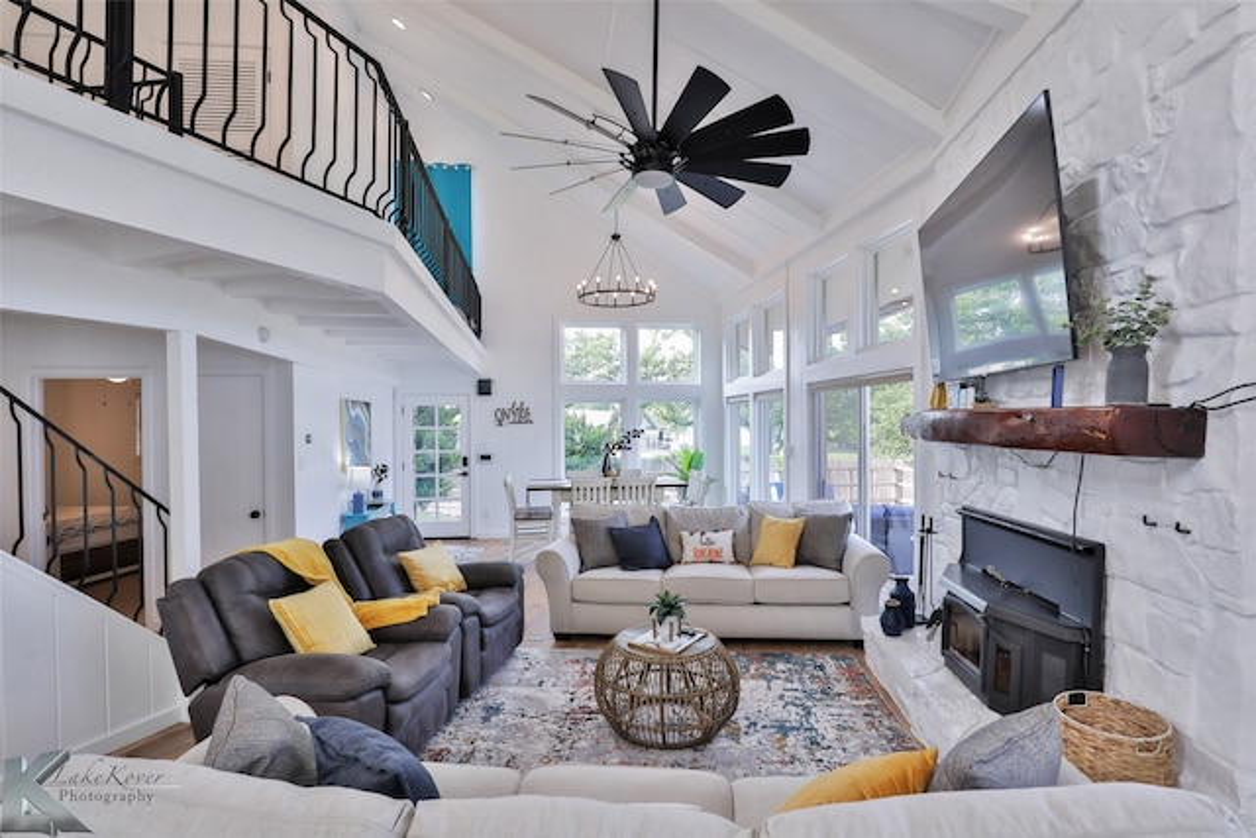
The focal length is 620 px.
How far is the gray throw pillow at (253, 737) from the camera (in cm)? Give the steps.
Edge pixels: (203, 756), (317, 778)
Physical size ≈ 24.2 cm
Size in pixels = √((317 - 203)² + (778 - 756)²) = 116 px
Depth = focal length · physical size / size in pixels = 620 · 24.2 / 116 = 129.3 cm
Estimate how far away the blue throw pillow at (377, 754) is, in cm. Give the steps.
Edge pixels: (297, 718), (439, 797)
Physical size ≈ 36.4 cm
Size in pixels = √((439 - 297)² + (797 - 718)²) = 162 px
Depth = focal length · physical size / size in pixels = 620 · 36.4 / 162 = 139.3 cm
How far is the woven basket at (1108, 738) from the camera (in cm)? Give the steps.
Edge pixels: (1061, 736), (1174, 736)
Physical size ≈ 34.5 cm
Size in pixels = 1174 - 1061 = 113 px
Depth = focal length · physical size / size in pixels = 620 · 34.5 / 113 = 189.3 cm
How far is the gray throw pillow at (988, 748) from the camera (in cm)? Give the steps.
Edge pixels: (935, 768), (1062, 759)
Physical size ≈ 25.0 cm
Size in pixels = √((1062 - 935)² + (768 - 759)²) = 127 px
Depth = focal length · physical size / size in pixels = 620 · 25.0 / 127 = 122.0 cm
